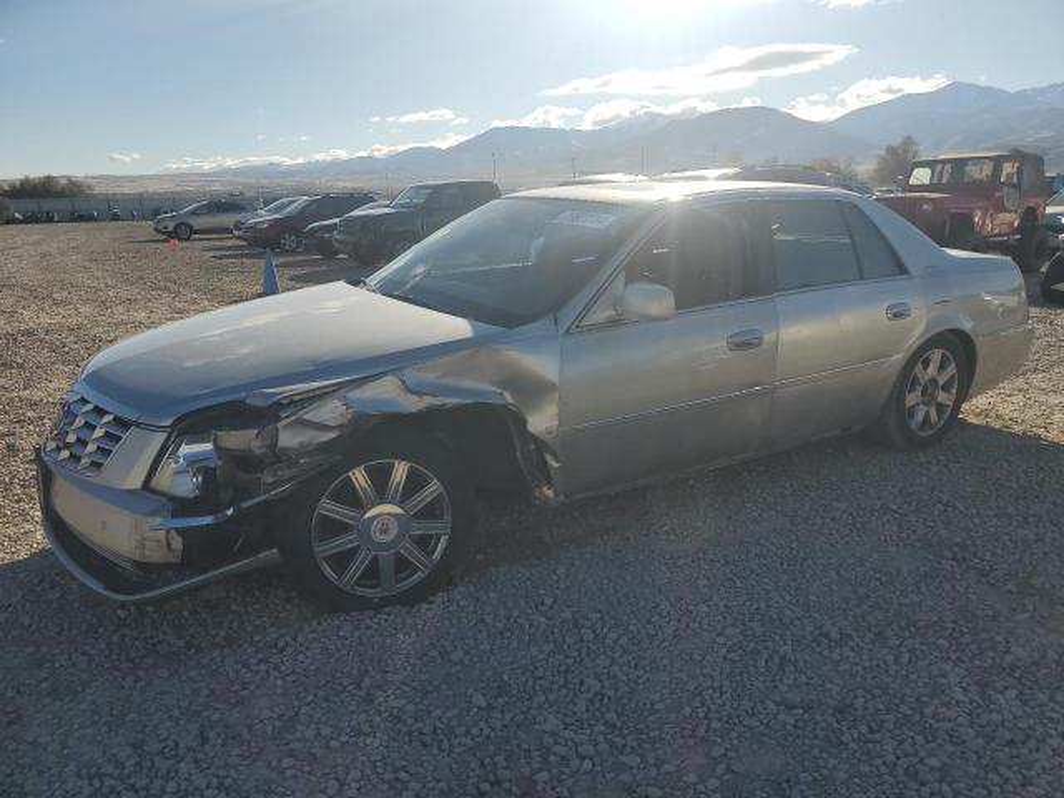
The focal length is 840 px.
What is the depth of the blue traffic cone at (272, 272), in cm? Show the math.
Edge pixels: (268, 249), (270, 295)
Actual size ≈ 33.8 cm
Size in the image = √((270 - 268)² + (295 - 249)²) = 46 px
Distance = focal length × actual size / size in the image = 840 × 33.8 / 46 = 617.2 cm
